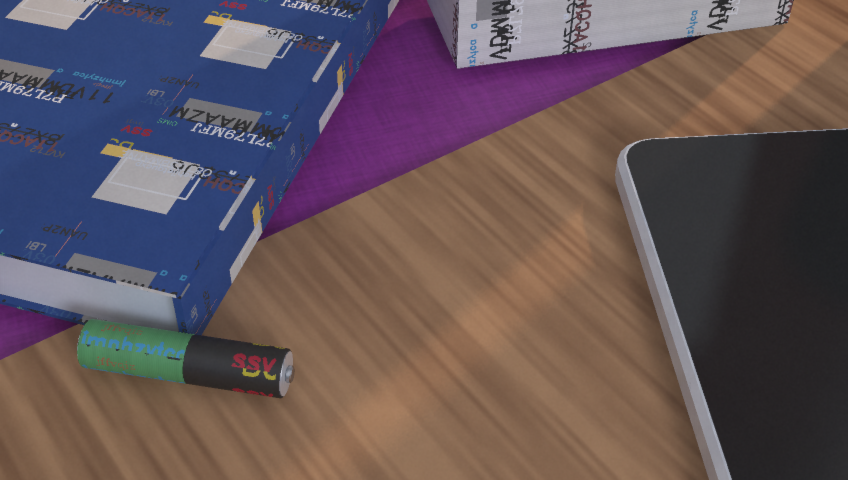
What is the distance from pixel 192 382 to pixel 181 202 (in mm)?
43

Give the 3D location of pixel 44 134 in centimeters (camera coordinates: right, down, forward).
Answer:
(-9.1, -2.5, 27.8)

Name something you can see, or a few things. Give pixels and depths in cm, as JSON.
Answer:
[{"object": "battery", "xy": [186, 358], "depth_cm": 24.0}]

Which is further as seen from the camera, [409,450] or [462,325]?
[462,325]

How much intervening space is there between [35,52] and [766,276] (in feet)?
0.625

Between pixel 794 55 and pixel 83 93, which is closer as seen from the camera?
pixel 83 93

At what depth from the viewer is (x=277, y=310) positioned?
26.3 centimetres

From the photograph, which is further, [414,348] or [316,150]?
[316,150]

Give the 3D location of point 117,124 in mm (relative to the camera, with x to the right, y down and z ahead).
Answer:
(-74, -28, 281)

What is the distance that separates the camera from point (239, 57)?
0.301m

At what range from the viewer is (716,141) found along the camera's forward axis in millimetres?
294

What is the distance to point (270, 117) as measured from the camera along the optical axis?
284mm

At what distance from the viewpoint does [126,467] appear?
0.232m

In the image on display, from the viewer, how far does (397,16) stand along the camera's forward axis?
353mm

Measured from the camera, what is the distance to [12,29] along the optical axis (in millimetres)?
309

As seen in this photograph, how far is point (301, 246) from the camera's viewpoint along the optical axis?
27.8 centimetres

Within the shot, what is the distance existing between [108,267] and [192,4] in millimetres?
101

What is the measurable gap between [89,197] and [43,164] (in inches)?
0.67
